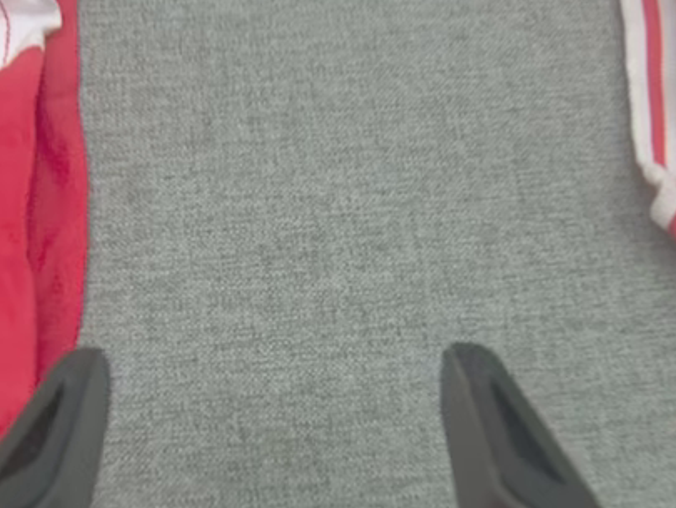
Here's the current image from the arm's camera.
Measured from the camera, the spot at pixel x=4, y=495 is 0.077m away.
From the viewpoint of this photo, the spot at pixel x=369, y=50 is 0.180m away.
The spot at pixel x=54, y=144 is at a depth of 0.163m.
Seen from the camera, the spot at pixel x=317, y=162 lies at a depth of 0.172m.
